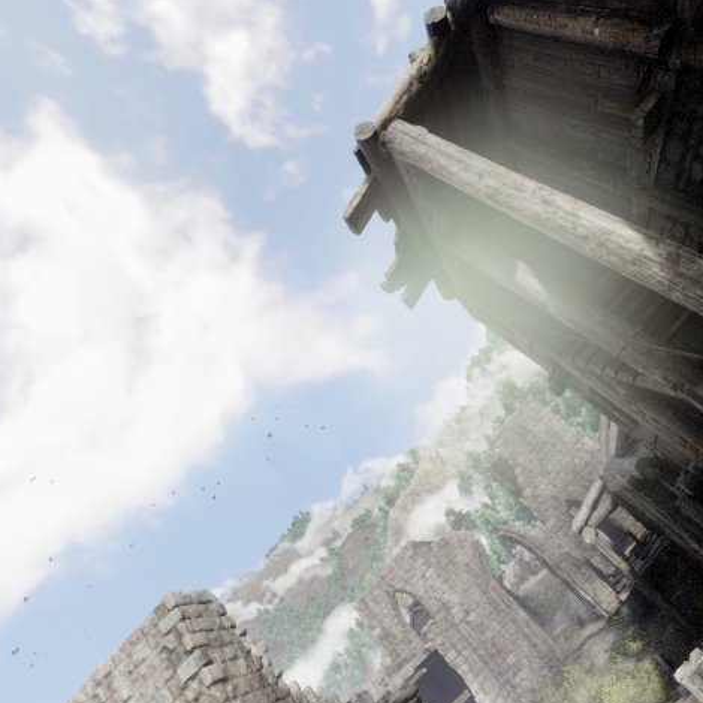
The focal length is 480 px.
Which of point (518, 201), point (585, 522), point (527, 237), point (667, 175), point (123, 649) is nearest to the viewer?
point (518, 201)

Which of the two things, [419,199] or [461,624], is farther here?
[461,624]

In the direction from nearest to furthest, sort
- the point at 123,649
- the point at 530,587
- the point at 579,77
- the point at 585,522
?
the point at 579,77
the point at 123,649
the point at 585,522
the point at 530,587

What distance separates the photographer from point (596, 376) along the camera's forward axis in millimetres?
8487

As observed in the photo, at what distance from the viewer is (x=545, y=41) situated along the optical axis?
19.8 feet

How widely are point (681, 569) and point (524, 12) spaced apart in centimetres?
2728

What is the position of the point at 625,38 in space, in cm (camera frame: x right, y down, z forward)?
(290, -334, 510)

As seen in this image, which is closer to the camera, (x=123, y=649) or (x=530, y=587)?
(x=123, y=649)

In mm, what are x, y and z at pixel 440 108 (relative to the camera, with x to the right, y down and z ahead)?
(1323, -3664, 7081)

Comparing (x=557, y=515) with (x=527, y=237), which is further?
(x=557, y=515)

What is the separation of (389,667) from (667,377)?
2761 centimetres

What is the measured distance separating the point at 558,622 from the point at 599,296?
119 feet

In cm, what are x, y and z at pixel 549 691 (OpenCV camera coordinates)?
(1065, 1830, 2760)

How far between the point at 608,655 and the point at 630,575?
24.8ft

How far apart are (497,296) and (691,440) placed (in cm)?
385

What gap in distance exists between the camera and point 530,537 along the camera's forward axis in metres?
31.7

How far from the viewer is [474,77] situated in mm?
7514

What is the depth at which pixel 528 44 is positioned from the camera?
6.25m

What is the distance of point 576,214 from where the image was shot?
477cm

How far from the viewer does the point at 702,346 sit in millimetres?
8093

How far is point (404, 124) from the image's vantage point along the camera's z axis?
6.18 metres

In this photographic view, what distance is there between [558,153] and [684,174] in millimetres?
1861

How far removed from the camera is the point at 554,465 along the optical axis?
106ft
